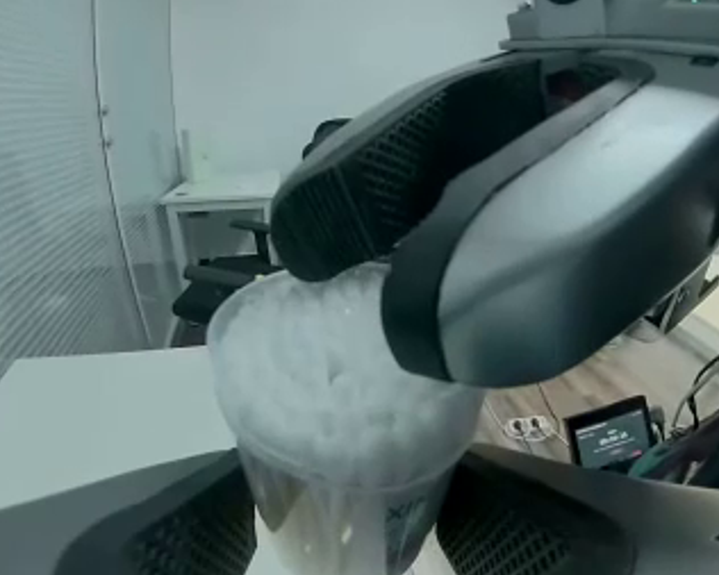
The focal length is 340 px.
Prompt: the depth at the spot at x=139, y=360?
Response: 52.9 cm.

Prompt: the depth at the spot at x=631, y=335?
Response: 205.1 cm.

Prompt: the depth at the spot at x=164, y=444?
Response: 39.1 cm.

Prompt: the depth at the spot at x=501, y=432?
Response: 133.7 cm.

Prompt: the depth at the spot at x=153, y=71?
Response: 134.4 cm.

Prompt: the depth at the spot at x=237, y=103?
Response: 192.1 cm.

